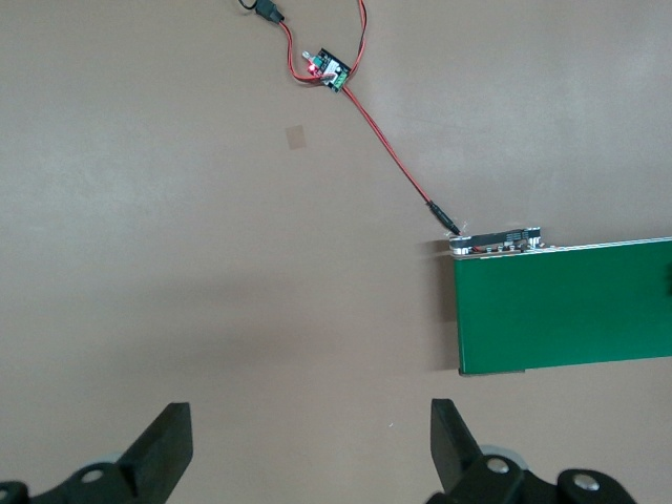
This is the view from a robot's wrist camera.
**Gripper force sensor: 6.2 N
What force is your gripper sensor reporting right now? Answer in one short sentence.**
The gripper force sensor reads 6.2 N.

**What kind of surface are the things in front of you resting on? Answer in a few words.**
A plain, smooth greyish-beige surface.

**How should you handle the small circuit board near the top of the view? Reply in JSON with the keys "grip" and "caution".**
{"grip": "hold it lightly by its edges", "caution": "avoid pulling on the attached wires or touching the components"}

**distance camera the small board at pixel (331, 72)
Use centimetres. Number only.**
52.9

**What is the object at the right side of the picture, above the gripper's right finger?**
It is a green rectangular block with electronic parts along its top edge, which looks like a battery pack.

